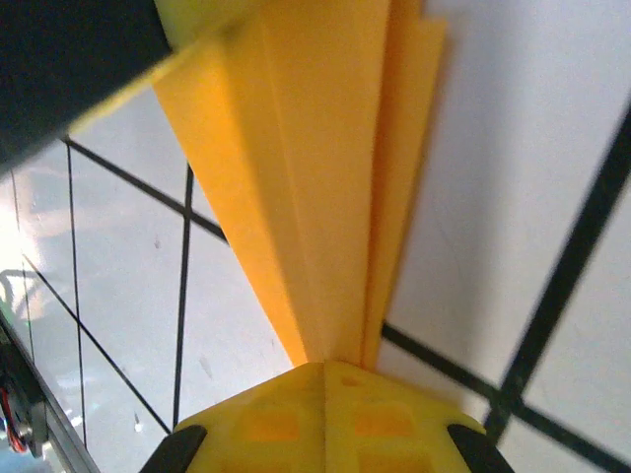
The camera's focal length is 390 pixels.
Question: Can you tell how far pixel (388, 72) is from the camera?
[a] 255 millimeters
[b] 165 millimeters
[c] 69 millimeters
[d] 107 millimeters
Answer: [c] 69 millimeters

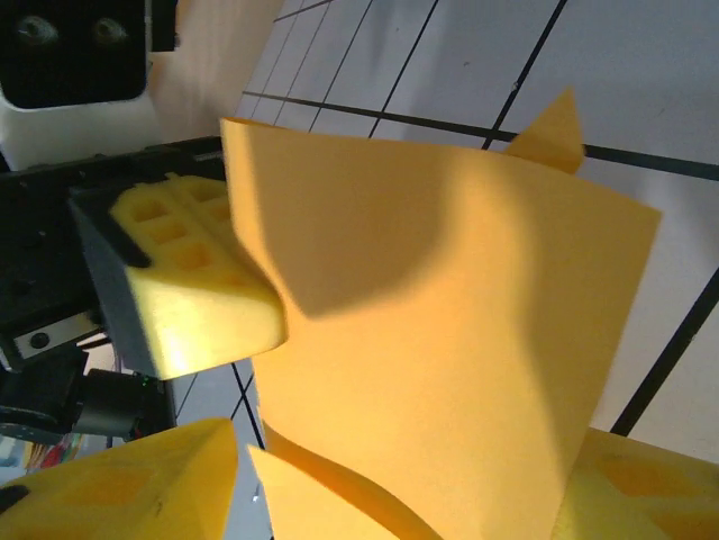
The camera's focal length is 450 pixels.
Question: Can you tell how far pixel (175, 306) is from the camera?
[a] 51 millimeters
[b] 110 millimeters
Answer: [b] 110 millimeters

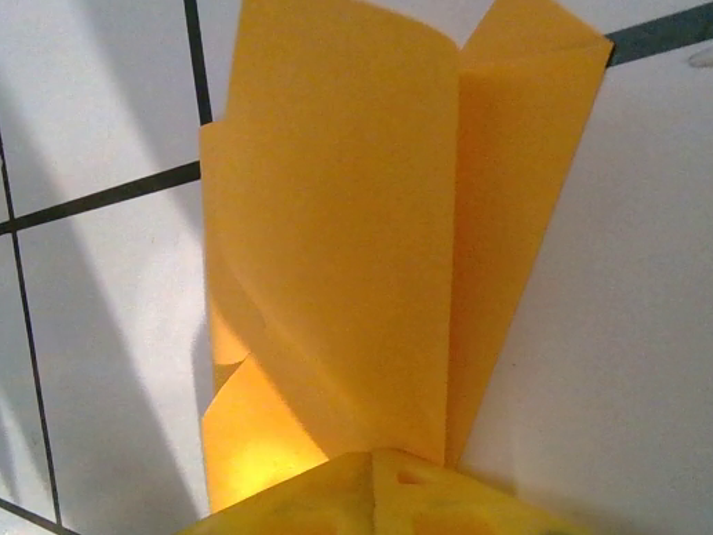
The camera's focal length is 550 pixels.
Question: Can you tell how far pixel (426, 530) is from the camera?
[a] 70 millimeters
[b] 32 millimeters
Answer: [a] 70 millimeters

